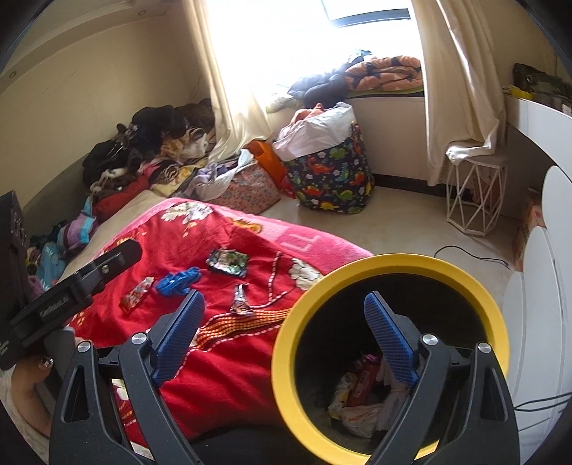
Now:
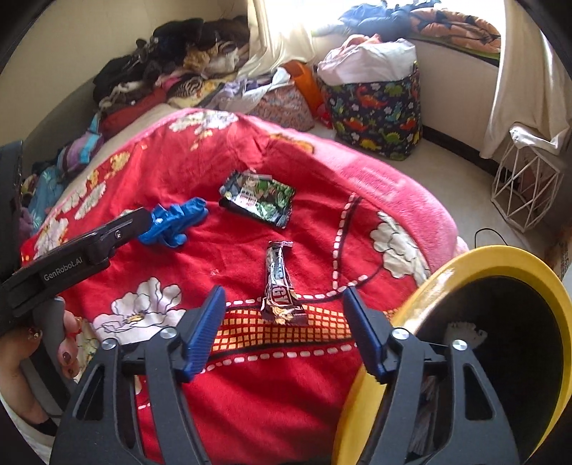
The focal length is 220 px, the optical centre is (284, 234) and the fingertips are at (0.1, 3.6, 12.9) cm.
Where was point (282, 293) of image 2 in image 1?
[241, 304]
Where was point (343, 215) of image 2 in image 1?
[274, 264]
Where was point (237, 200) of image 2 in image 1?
[217, 265]
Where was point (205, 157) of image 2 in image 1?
[194, 241]
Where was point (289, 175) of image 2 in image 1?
[244, 247]
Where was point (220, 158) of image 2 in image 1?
[203, 242]
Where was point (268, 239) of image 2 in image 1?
[235, 283]
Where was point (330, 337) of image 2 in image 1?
[268, 322]
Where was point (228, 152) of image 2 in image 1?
[208, 237]
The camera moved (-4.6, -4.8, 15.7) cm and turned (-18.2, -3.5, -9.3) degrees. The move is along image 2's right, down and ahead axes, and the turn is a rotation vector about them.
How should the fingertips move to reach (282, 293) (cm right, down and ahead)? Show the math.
Same point in image 1: (241, 304)
Lens distortion: small
Without the rotation = (241, 304) rotated by (18.2, 3.5, 9.3) degrees = (252, 226)
Shift in y = 226 - 293 = -67 px
Pixels from centre = 226 - 234 = -8 px
Depth = (focal length * move down - pixels from centre * move ahead) / shift = (220 * (-4.8) - (-8) * 15.7) / (-67) = (-1056 - (-125.6)) / (-67) = -930.4 / (-67) = 13.9 cm
Right of the camera = (x - centre x) * depth / focal length = (282 - 284) * 13.9 / 220 = -0.1 cm
Down from the camera = (y - centre y) * depth / focal length = (293 - 234) * 13.9 / 220 = 3.7 cm
From the fingertips = (right, down, depth) - fingertips = (-0.1, 3.7, 13.9) - (0.1, 3.6, 12.9) = (-0.2, 0.1, 1.0) cm
Between the fingers? maybe
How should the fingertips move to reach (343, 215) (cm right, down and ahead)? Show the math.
Same point in image 1: (274, 264)
Lens distortion: small
Without the rotation = (274, 264) rotated by (18.2, 3.5, 9.3) degrees = (288, 193)
Shift in x = 288 - 343 = -55 px
Pixels from centre = 288 - 284 = 4 px
Depth = (focal length * move right - pixels from centre * move ahead) / shift = (220 * (-4.6) - 4 * 15.7) / (-55) = (-1012 - 62.8) / (-55) = -1074.8 / (-55) = 19.5 cm
Right of the camera: about 5.4 cm
Down from the camera: about -1.8 cm
From the fingertips = (right, down, depth) - fingertips = (5.4, -1.8, 19.5) - (0.1, 3.6, 12.9) = (5.3, -5.4, 6.6) cm
Between the fingers? no
